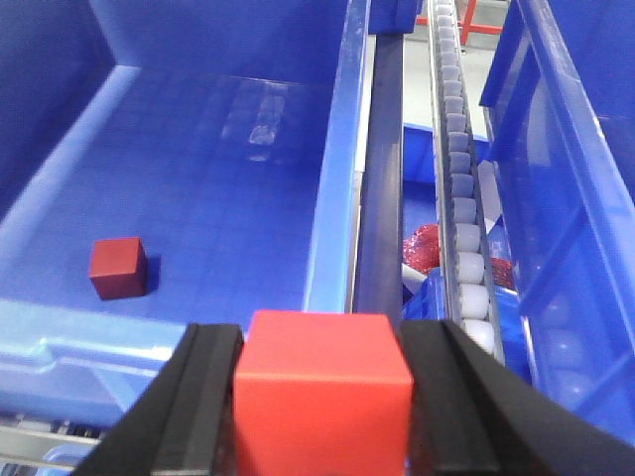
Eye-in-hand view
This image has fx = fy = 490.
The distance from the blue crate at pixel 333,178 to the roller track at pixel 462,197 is 11.4 inches.
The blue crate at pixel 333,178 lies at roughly 10.5 inches from the camera.
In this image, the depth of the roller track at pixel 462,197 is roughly 20.4 inches.
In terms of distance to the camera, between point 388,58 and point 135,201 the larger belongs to point 388,58.
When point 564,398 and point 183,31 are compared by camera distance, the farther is point 183,31.
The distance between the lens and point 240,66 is 23.9 inches.
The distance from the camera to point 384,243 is 17.0 inches.
